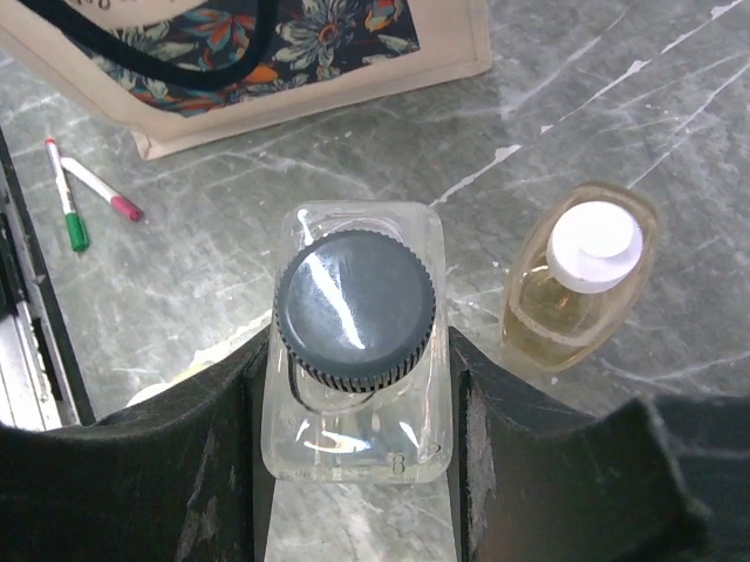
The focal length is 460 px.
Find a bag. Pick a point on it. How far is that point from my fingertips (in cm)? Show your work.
Where the fingertips would meet: pixel (374, 329), depth ≈ 14.9 cm
Bag: pixel (191, 73), depth ≈ 31.2 cm
Forward = object depth - fingertip depth = 31.2 - 14.9 = 16.3 cm
Right of the fingertips ≈ -12.8 cm
Down from the fingertips ≈ -15.6 cm
Straight-line distance = sqrt(forward^2 + right^2 + down^2) = sqrt(16.3^2 + (-12.8)^2 + (-15.6)^2) = 25.9 cm
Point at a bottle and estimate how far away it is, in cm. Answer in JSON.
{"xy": [581, 266], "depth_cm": 16.0}
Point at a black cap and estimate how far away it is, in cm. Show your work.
Pixel: (355, 293)
Opposite edges: (300, 252), (413, 366)
Apparent size = sqrt((413 - 300)^2 + (366 - 252)^2) = 161 px
Actual size ≈ 3.5 cm
Distance = focal length * actual size / apparent size = 460 * 3.5 / 161 = 10.0 cm
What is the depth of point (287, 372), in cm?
11.7
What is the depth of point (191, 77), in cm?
31.1
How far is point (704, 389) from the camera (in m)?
0.297
